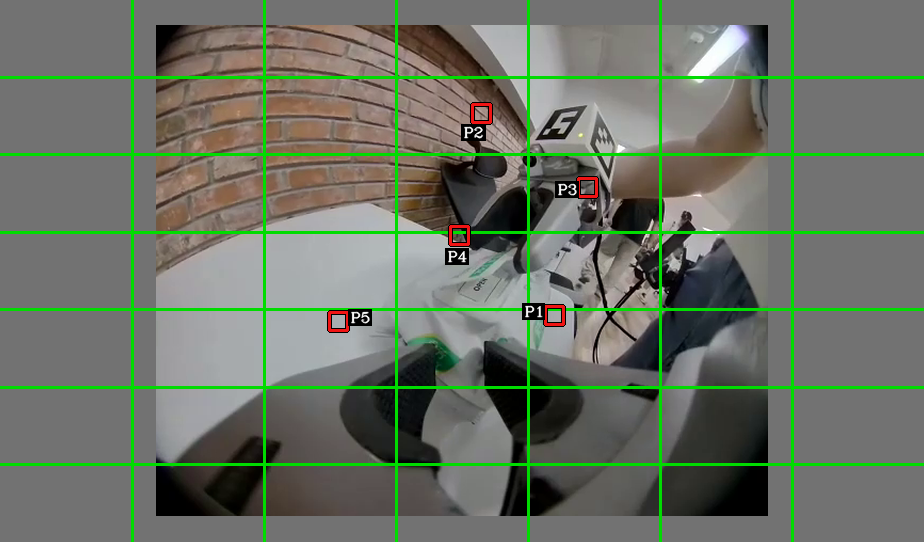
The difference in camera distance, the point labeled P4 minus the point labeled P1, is 92 centimetres.
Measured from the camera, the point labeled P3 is 11 centimetres away.
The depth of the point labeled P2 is 66 centimetres.
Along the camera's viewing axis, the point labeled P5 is 14 centimetres out.
